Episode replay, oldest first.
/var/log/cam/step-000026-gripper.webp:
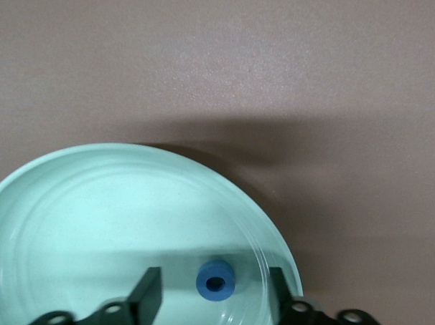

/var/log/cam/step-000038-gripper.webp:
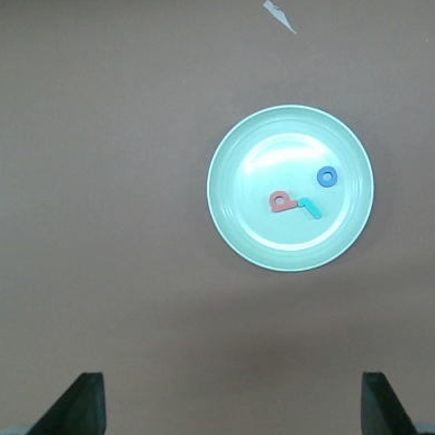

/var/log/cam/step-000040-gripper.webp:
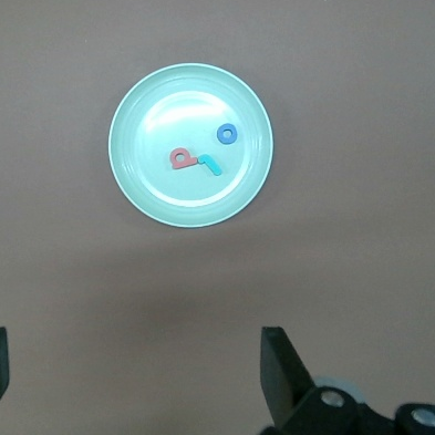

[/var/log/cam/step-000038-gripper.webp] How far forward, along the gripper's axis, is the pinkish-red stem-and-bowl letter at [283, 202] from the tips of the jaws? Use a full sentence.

The gripper's remaining advance to be level with the pinkish-red stem-and-bowl letter at [283, 202] is 15.0 inches.

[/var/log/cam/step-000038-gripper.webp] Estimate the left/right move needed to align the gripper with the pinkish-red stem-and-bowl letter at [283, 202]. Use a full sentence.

Lining my fingers up with the pinkish-red stem-and-bowl letter at [283, 202] takes a sideways move of 1.4 inches right.

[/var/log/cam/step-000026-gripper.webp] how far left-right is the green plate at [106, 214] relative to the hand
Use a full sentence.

In the left-right direction, the green plate at [106, 214] is displaced from the claw by 2.6 inches left.

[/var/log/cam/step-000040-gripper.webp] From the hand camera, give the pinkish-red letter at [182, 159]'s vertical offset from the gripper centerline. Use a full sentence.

In the end effector frame, the vertical misalignment between the approach axis and the pinkish-red letter at [182, 159] is 1.9 inches up.

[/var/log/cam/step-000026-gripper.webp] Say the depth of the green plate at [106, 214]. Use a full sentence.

The distance from the camera to the green plate at [106, 214] comes out to 6.6 inches.

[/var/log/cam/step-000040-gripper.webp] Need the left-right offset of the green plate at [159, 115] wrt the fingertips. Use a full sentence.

Seen from the wrist camera, the green plate at [159, 115] is offset from the fingertips by 0.2 inches right.

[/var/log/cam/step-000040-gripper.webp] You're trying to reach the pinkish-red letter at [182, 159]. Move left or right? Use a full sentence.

The pinkish-red letter at [182, 159] lies to the gripper's right.

